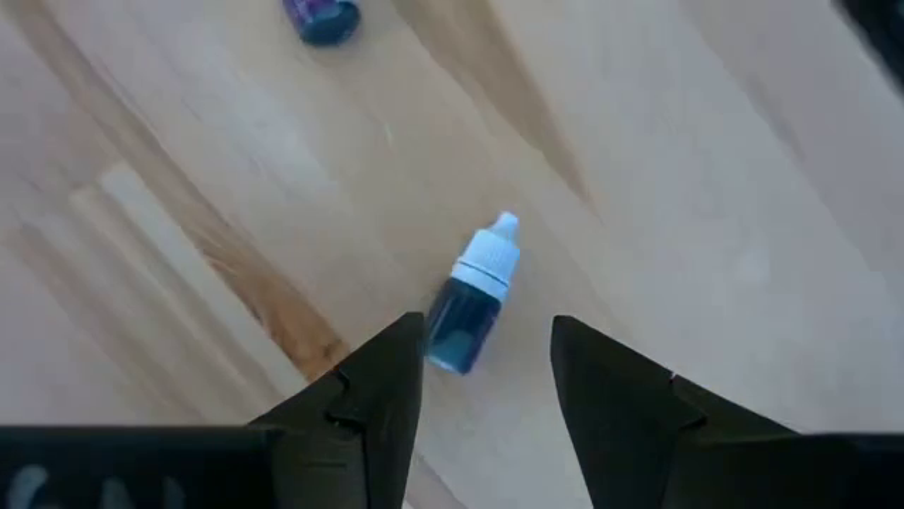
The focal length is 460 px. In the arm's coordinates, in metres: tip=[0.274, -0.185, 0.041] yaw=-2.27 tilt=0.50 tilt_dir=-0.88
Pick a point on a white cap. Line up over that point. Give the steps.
White cap: pixel (489, 256)
Where the gripper would land: (477, 336)
Offset right in the picture ≈ 0.004 m
Offset up in the picture ≈ 0.026 m
Picture right, in the arm's axes = (cos(yaw), sin(yaw)) = (cos(-2.27), sin(-2.27)) = (-0.644, -0.765)
Picture up, in the arm's axes = (-sin(yaw), cos(yaw)) = (0.765, -0.644)
Move = offset right × picture right + offset up × picture up = 0.004 × (-0.644, -0.765) + 0.026 × (0.765, -0.644) = (0.017, -0.020) m
Target = tip + move = (0.274, -0.185) + (0.017, -0.020) = (0.291, -0.205) m
Distance to move = √(0.017² + (-0.020)²) = 0.026 m
Already lined up (within 0.02 m)? 0.026 ≥ 0.02, so no
